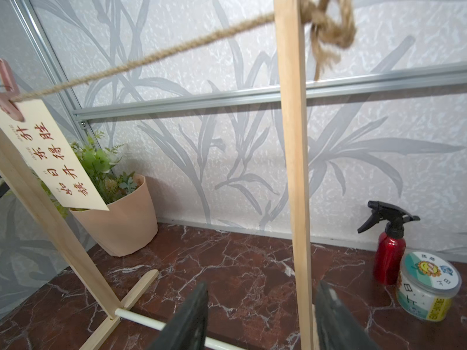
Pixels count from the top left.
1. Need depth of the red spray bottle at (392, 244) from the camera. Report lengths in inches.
approximately 15.4 inches
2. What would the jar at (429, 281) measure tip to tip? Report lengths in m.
approximately 0.113 meters
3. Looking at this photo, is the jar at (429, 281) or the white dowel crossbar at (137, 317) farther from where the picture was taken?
the white dowel crossbar
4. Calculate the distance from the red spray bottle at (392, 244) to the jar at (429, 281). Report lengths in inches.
approximately 2.9 inches
